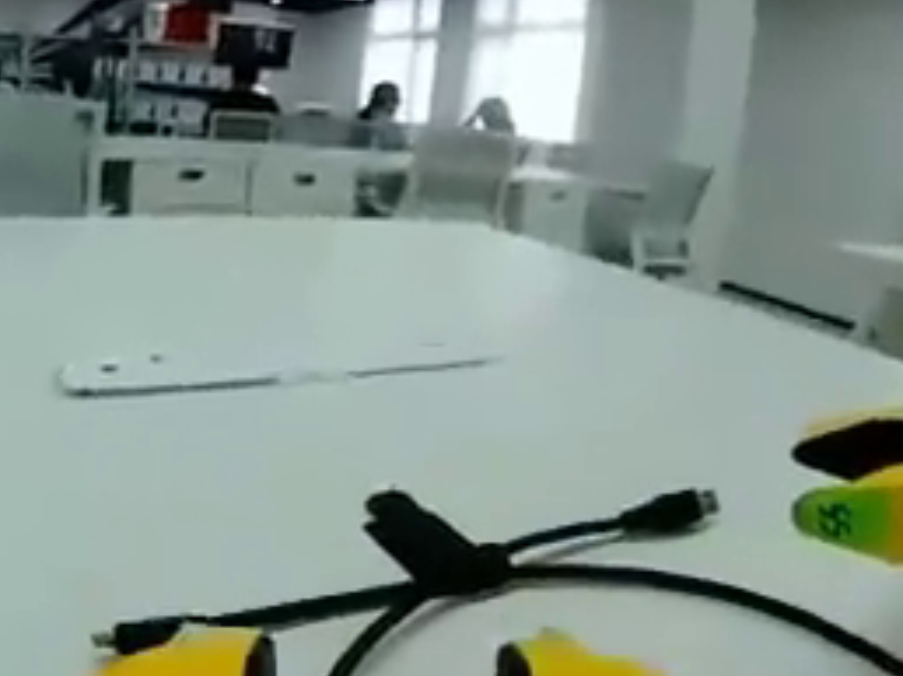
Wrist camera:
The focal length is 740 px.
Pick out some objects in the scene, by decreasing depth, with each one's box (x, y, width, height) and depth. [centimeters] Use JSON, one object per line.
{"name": "computer monitor", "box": [214, 21, 80, 49], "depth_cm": 516.9}
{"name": "white office chair", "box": [630, 161, 84, 119], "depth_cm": 341.3}
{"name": "white office chair", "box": [396, 126, 126, 98], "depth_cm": 271.3}

